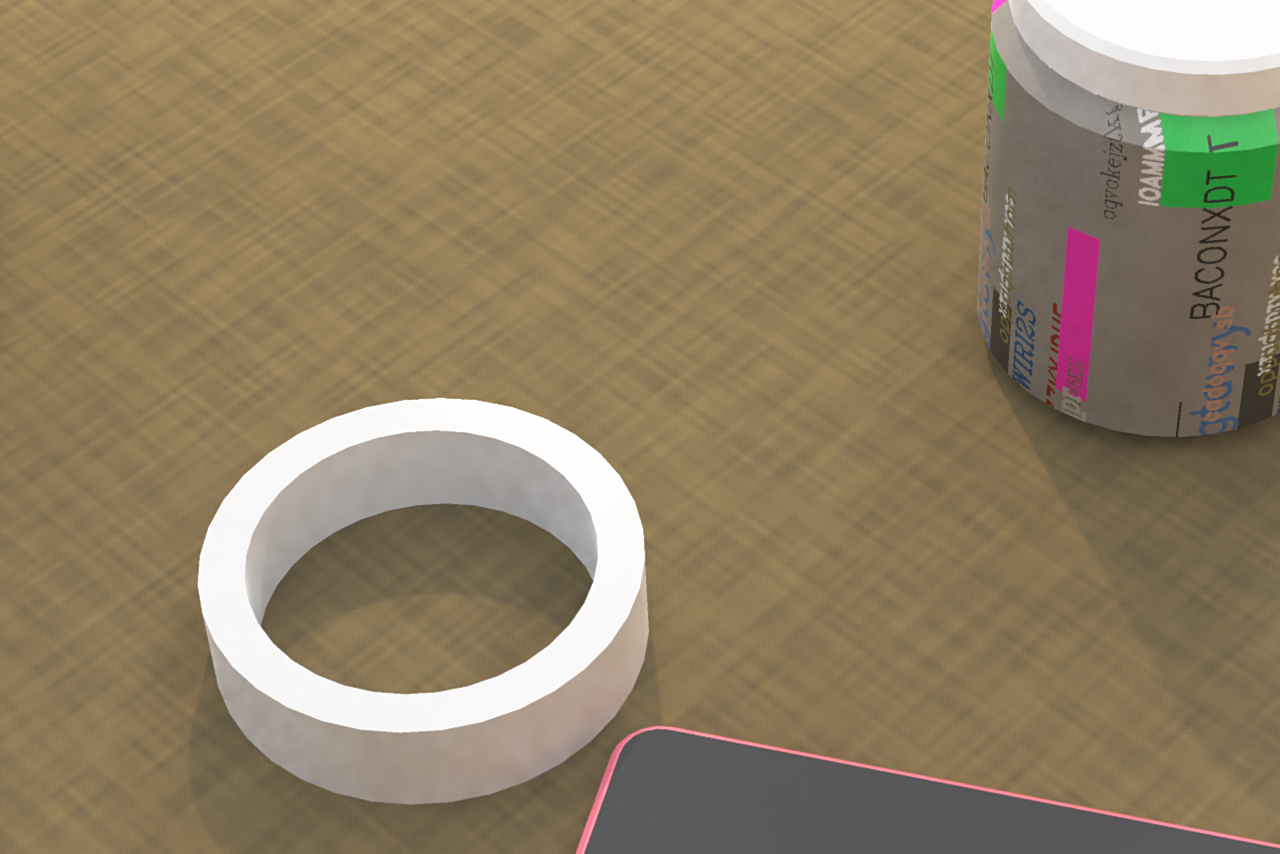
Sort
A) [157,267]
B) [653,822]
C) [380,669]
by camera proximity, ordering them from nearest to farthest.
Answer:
1. [653,822]
2. [380,669]
3. [157,267]

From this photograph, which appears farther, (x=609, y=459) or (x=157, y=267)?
(x=157, y=267)

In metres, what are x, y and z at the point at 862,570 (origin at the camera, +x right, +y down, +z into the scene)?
(0.049, 0.032, 0.696)

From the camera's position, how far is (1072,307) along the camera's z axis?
2.281 feet

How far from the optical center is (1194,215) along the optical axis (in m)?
0.664

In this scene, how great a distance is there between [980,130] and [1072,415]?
0.360 ft

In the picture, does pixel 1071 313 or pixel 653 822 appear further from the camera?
pixel 1071 313

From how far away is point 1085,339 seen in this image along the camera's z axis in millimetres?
699

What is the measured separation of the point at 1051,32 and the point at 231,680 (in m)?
0.219

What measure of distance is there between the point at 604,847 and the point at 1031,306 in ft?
0.536

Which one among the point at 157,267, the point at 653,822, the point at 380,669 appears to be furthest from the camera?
the point at 157,267

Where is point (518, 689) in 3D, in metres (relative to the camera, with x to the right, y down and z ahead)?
(-0.025, 0.054, 0.645)

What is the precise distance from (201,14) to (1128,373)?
0.942 feet

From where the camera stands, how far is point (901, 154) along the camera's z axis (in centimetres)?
79.3

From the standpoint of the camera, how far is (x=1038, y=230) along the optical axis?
689 mm

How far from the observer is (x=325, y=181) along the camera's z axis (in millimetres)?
795

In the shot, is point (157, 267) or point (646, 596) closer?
point (646, 596)

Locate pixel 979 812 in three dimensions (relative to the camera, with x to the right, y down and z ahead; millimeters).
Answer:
(69, 78, 638)

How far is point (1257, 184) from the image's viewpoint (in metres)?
0.659

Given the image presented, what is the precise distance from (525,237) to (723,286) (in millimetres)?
53

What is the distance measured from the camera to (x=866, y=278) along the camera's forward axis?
76.2 cm

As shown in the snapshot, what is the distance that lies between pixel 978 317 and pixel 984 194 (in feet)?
0.126

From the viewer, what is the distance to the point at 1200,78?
0.642 meters
